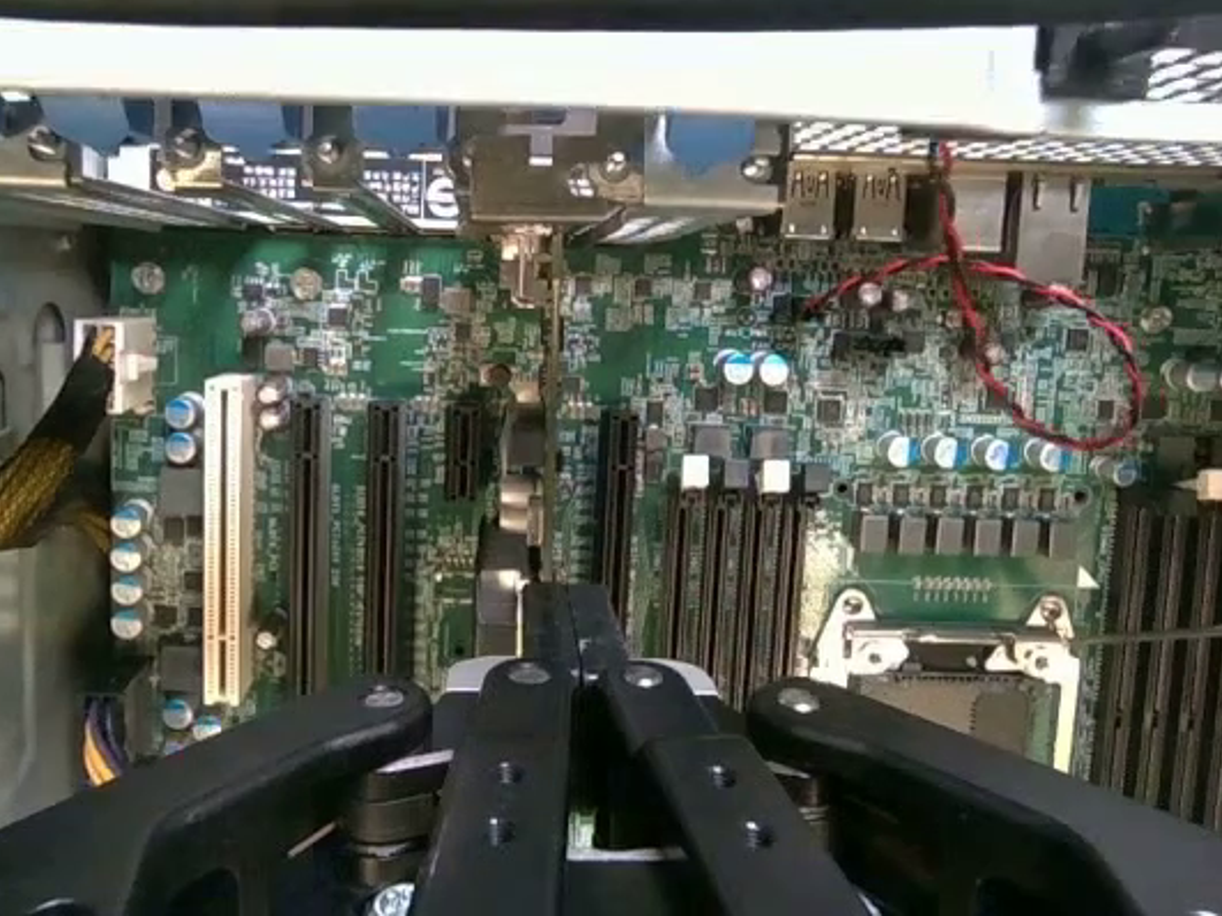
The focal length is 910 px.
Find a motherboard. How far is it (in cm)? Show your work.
Pixel: (401, 431)
Edges: (118, 507), (1216, 507)
Size in the image = 1216 - 118 = 1098 px
Physical size ≈ 28.7 cm
Distance from the camera = focal length * physical size / size in the image = 910 * 28.7 / 1098 = 23.8 cm
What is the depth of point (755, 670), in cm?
24.7
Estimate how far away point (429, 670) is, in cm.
25.0
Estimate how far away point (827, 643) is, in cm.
24.7
